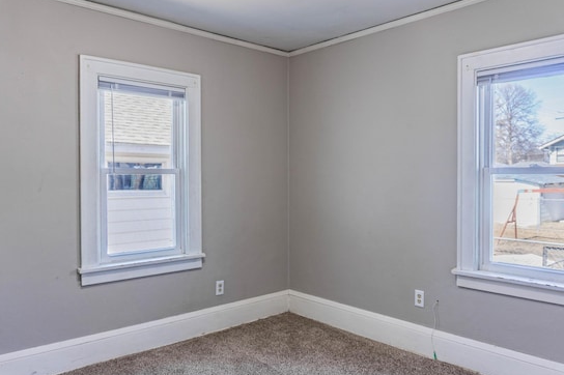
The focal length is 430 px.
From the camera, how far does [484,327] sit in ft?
9.05

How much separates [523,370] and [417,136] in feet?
5.35

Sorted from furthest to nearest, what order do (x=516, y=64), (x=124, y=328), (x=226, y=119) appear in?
(x=226, y=119)
(x=124, y=328)
(x=516, y=64)

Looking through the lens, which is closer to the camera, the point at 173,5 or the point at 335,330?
the point at 173,5

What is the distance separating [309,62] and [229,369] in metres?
2.61

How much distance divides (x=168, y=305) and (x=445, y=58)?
2693 millimetres

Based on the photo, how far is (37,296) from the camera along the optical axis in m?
2.74

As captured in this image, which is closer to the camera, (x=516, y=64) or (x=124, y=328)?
(x=516, y=64)

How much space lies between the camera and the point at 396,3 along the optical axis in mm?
2877

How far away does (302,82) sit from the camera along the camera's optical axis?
395 cm

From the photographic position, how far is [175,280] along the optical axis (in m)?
3.35

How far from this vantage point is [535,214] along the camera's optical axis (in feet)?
8.58

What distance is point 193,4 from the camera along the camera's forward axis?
9.64 feet

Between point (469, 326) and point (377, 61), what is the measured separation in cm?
203

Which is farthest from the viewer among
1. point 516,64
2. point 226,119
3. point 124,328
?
point 226,119

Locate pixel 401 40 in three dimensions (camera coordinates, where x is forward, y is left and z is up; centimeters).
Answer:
(318, -89, 109)

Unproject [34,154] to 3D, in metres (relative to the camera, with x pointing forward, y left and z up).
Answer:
(2.71, 1.54, 0.20)

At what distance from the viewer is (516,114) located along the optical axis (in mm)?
2672

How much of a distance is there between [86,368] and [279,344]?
1331 millimetres

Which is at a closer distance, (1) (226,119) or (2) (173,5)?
(2) (173,5)

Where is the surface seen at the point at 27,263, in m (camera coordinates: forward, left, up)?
(2.70, 1.57, -0.47)

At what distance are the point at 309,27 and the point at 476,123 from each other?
1.46 metres

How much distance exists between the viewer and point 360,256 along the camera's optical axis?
11.5ft
